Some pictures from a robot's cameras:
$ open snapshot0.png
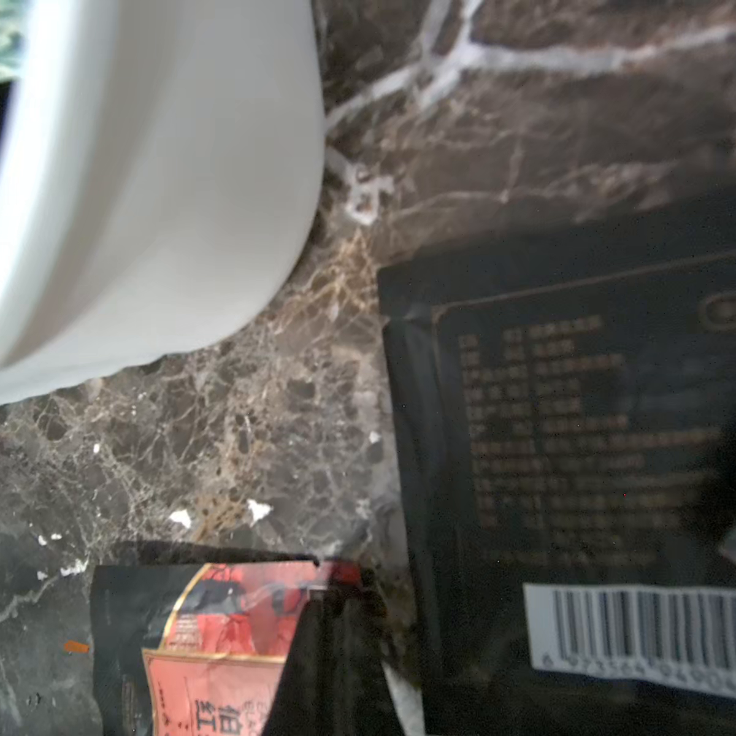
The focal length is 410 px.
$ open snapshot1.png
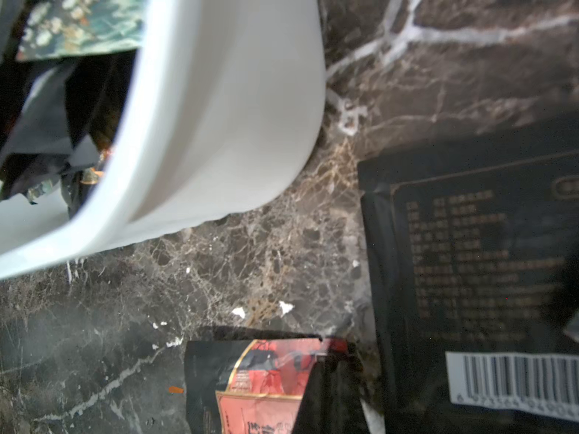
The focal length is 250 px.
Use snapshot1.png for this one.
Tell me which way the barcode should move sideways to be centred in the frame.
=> Left
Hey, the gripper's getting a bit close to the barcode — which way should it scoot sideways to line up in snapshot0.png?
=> Right
